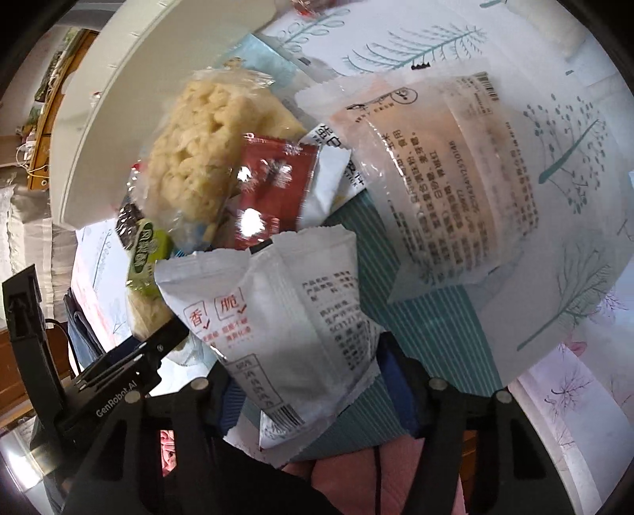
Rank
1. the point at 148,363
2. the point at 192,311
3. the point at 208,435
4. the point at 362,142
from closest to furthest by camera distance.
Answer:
the point at 208,435, the point at 192,311, the point at 362,142, the point at 148,363

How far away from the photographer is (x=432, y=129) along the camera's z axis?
8.5 centimetres

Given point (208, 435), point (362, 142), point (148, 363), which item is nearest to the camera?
point (208, 435)

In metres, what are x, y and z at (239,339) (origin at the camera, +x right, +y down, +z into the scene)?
(-0.027, 0.023, 0.079)

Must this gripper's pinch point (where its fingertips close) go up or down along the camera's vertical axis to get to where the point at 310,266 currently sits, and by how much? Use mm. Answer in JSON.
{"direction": "up", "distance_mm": 39}

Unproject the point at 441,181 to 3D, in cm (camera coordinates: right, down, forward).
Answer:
(5.4, -4.0, 9.2)

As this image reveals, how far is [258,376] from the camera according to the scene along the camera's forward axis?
8.0 cm

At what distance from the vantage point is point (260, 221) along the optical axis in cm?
12.2

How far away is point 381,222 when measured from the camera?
15.2 cm

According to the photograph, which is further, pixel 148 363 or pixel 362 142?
pixel 148 363

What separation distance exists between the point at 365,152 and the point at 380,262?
0.078 m

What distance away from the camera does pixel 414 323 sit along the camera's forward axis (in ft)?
0.525

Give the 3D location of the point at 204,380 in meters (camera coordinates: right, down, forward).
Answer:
(-0.042, 0.040, 0.076)

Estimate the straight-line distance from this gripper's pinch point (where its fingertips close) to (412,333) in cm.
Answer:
7.4

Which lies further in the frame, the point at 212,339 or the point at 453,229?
the point at 453,229

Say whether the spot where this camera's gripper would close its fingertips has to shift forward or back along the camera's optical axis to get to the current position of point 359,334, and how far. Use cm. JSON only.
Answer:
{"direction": "back", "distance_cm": 3.5}

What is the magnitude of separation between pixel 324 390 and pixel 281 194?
0.311 feet

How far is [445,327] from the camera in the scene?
15.4 cm

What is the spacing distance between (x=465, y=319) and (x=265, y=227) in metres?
0.147

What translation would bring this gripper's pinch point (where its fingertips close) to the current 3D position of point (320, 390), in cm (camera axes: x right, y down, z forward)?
(0.0, 1.0, -4.1)

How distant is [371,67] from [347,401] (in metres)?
0.209

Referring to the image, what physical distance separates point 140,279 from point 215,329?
14.0 cm

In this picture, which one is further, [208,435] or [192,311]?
[192,311]

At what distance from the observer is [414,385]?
0.073 metres

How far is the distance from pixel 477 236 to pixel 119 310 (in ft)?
1.407

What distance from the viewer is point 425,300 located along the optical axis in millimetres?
155

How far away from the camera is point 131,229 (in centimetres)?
19.8
